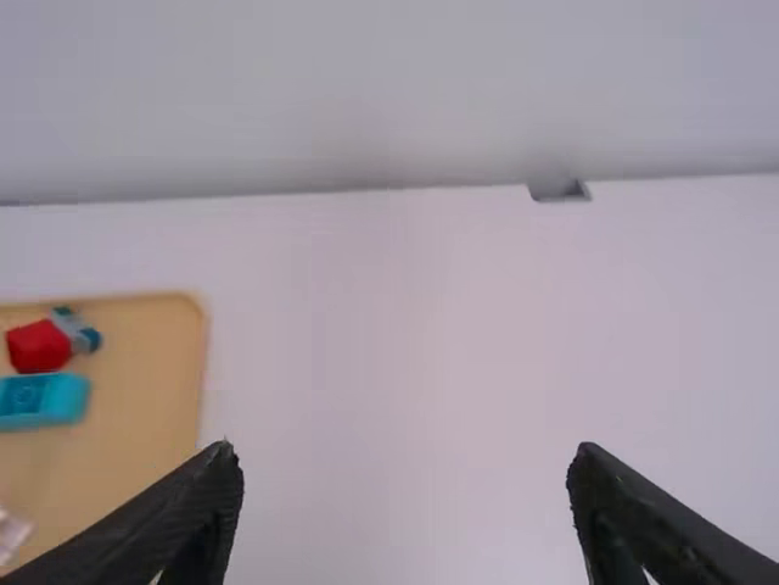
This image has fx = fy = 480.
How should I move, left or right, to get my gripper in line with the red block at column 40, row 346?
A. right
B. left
B.
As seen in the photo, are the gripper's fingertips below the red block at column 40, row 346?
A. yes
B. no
A.
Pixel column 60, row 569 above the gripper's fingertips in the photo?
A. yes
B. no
B.
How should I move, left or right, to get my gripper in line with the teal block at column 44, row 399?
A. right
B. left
B.
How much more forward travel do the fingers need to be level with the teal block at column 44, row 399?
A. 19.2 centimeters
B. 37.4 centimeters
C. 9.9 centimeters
A.
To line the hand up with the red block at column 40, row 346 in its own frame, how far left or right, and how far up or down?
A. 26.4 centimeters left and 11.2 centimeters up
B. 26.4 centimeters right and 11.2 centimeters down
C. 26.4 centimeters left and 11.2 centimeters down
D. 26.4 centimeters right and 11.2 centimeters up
C.
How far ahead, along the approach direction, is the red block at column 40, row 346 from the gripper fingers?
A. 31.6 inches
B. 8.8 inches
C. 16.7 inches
B.
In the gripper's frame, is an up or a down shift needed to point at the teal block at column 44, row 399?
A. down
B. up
A.
